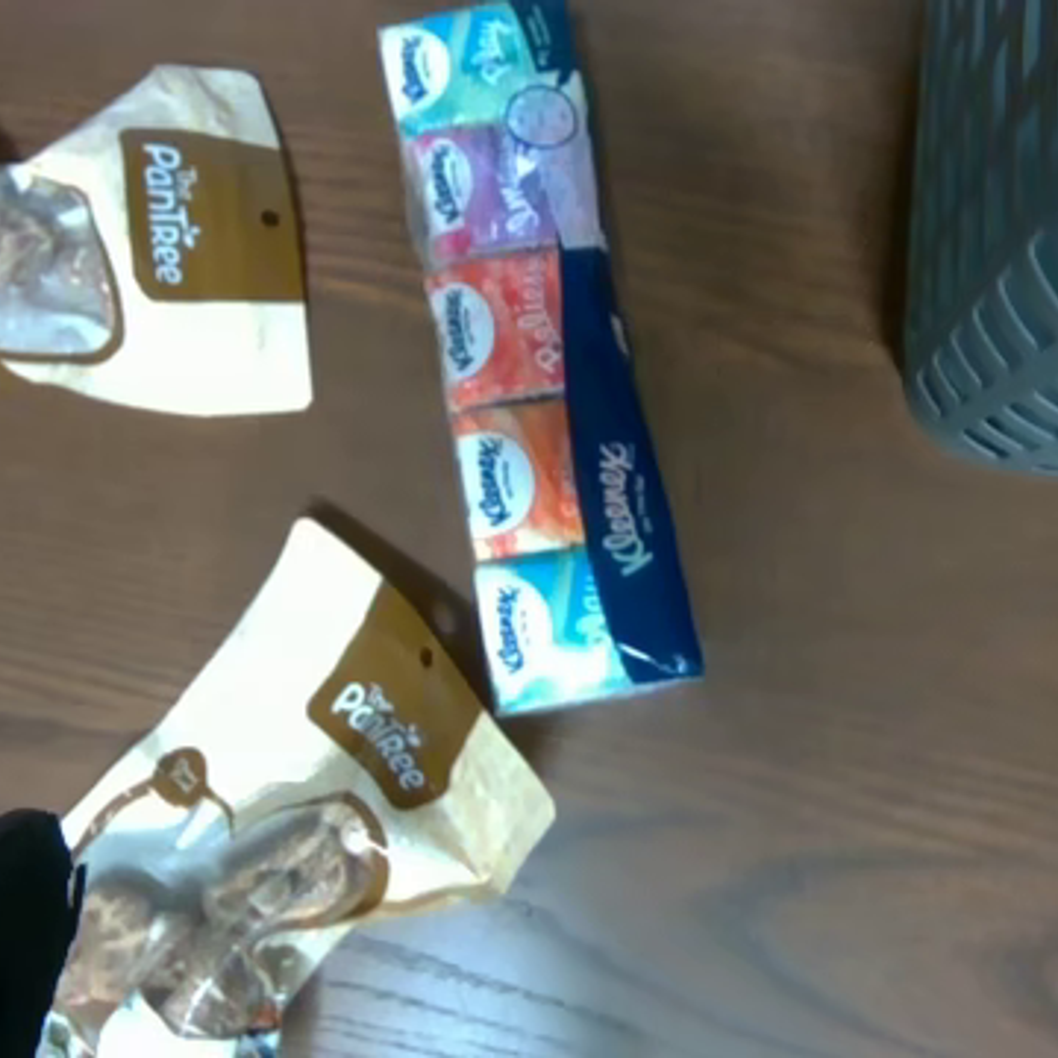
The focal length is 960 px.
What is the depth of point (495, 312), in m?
0.34
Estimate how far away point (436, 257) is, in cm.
34.7
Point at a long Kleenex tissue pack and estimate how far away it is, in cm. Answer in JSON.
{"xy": [586, 615], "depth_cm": 32.3}
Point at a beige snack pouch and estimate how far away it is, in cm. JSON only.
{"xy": [83, 268], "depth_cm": 38.0}
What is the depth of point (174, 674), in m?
0.39
